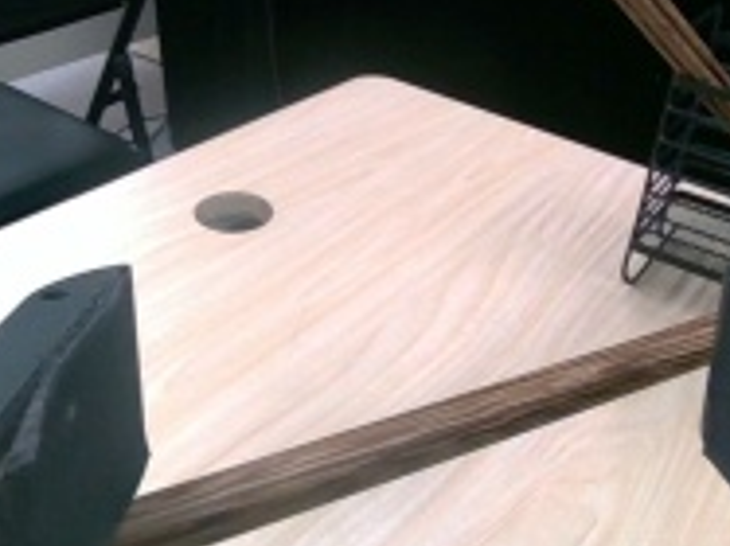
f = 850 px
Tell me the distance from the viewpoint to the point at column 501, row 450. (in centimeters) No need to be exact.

Somewhere near 38 cm.

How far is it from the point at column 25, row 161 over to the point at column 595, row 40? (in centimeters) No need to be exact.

It's about 82 cm.

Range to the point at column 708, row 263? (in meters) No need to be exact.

The camera is 0.52 m from the point at column 708, row 263.

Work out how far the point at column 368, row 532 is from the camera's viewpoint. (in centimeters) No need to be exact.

The depth is 34 cm.

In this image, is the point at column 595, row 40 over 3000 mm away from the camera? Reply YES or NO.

NO.

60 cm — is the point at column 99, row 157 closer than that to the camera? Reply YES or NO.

NO.

